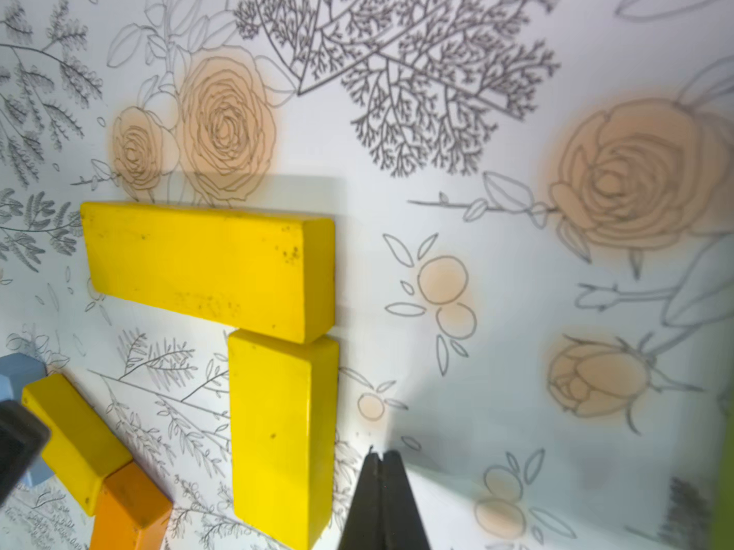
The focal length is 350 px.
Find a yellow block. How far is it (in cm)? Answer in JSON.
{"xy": [233, 267], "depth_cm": 9.3}
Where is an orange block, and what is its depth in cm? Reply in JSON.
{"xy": [132, 504], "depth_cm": 14.6}
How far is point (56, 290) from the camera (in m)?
0.162
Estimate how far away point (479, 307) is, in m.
0.084
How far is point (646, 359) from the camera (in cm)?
7.2
